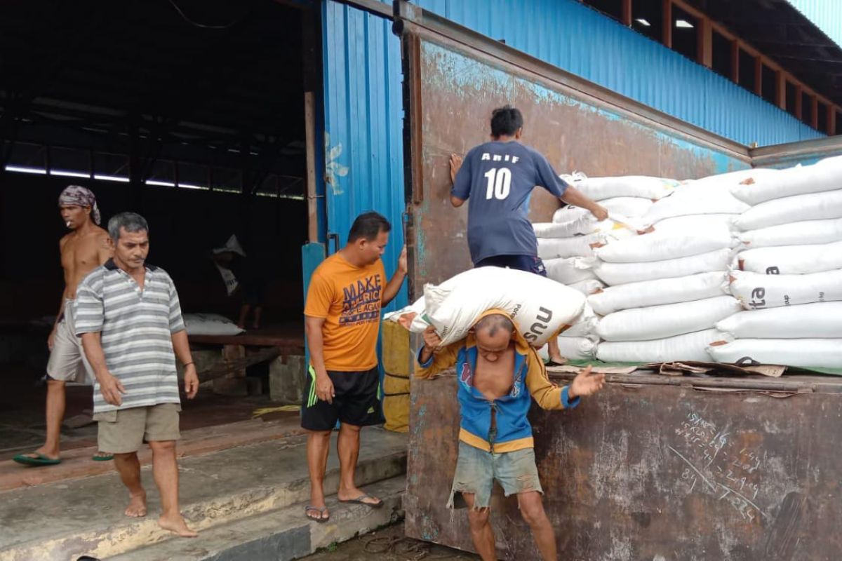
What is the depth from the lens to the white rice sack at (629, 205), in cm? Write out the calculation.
Edge pixels: (598, 202), (652, 205)
True size across the line of sight ≈ 30.2 cm
Size in the image = √((652 − 598)² + (205 − 202)²) = 54 px
Focal length ≈ 700 px
Distance = focal length × true size / size in the image = 700 × 30.2 / 54 = 391.5 cm
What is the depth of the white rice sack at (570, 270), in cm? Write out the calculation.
Edge pixels: (546, 276), (592, 268)
True size across the line of sight ≈ 25.0 cm
Size in the image = √((592 − 546)² + (276 − 268)²) = 47 px
Distance = focal length × true size / size in the image = 700 × 25.0 / 47 = 372.3 cm
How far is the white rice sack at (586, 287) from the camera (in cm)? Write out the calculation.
Edge pixels: (568, 285), (605, 286)
True size across the line of sight ≈ 19.0 cm
Size in the image = √((605 − 568)² + (286 − 285)²) = 37 px
Distance = focal length × true size / size in the image = 700 × 19.0 / 37 = 359.5 cm
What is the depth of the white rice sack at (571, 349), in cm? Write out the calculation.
Edge pixels: (539, 348), (596, 351)
True size across the line of sight ≈ 28.9 cm
Size in the image = √((596 − 539)² + (351 − 348)²) = 57 px
Distance = focal length × true size / size in the image = 700 × 28.9 / 57 = 354.9 cm
